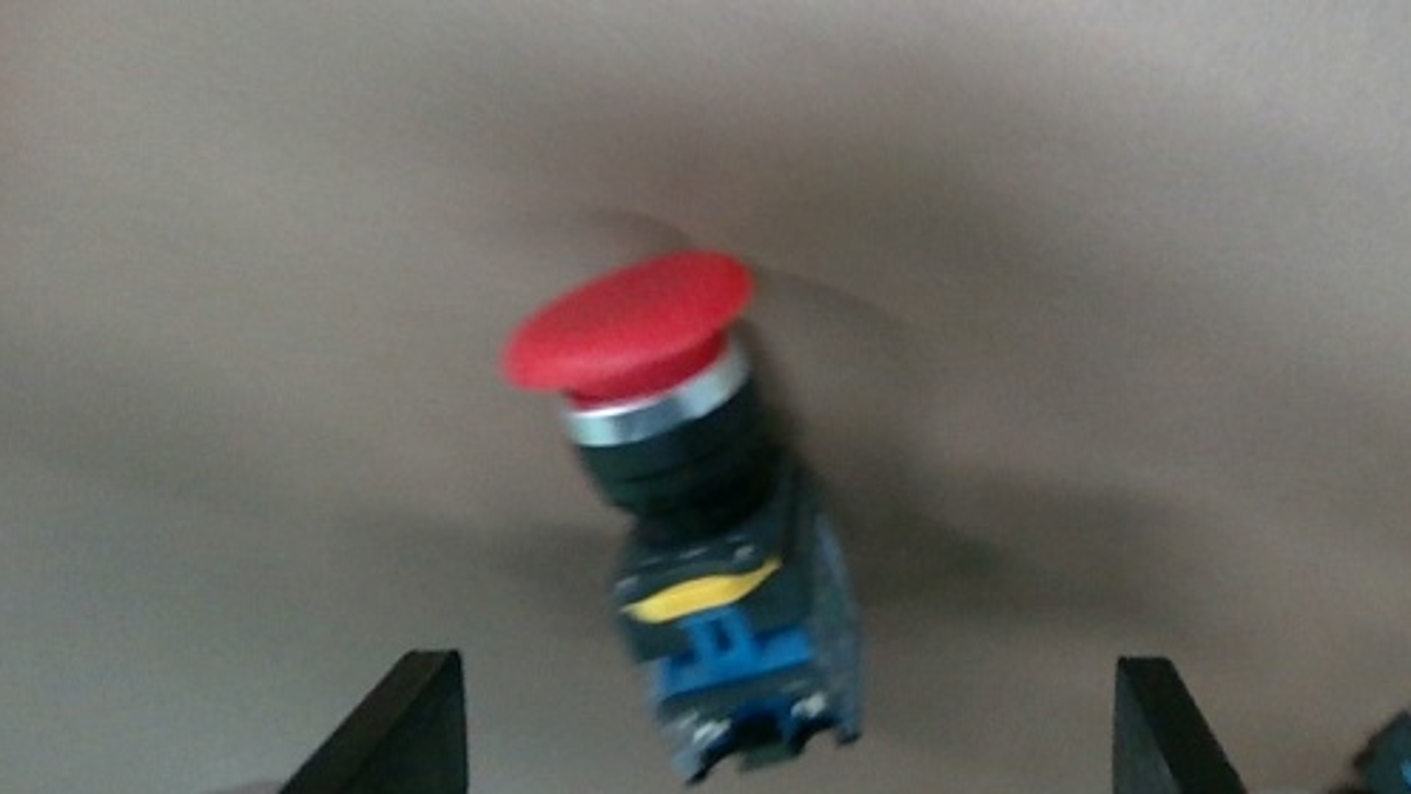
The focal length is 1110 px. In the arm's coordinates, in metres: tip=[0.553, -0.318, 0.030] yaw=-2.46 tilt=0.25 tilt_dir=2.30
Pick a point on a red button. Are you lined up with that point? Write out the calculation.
Red button: pixel (687, 507)
Spot straight below the gripper: (795, 644)
Gap right in the image ~ -0.016 m
Gap up in the image ~ 0.021 m
Image right, in the arm's axes = (cos(yaw), sin(yaw)) = (cos(-2.46), sin(-2.46)) = (-0.777, -0.630)
Image up, in the arm's axes = (-sin(yaw), cos(yaw)) = (0.630, -0.777)
Move = gap right * image right + gap up * image up = -0.016 * (-0.777, -0.630) + 0.021 * (0.630, -0.777) = (0.026, -0.006) m
New position = tip + move = (0.553, -0.318) + (0.026, -0.006) = (0.579, -0.324) m
Distance to move = sqrt(0.026**2 + (-0.006)**2) = 0.027 m
Lined up (within 0.02 m)? 0.027 >= 0.02, so no
